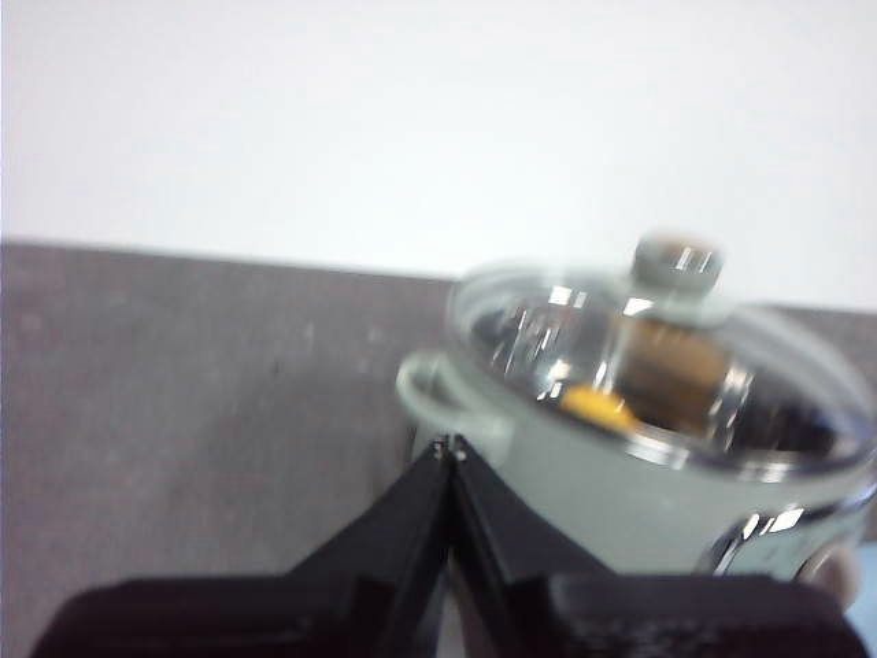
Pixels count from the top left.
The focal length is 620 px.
<question>hand lined up w/ the steamer @ (646, 492) to within 2 inches? Yes or no?</question>
<answer>No</answer>
<question>hand lined up w/ the round knob @ (677, 259) to within 2 inches? Yes or no?</question>
<answer>No</answer>
<question>If the gripper moves 4 inches in the direction it points, is it still short of the round knob @ (677, 259), or not? Yes or no?</question>
<answer>Yes</answer>
<question>Moving forward 9 inches along where it's aimed, does the hand stay short of the steamer @ (646, 492)? Yes or no?</question>
<answer>No</answer>
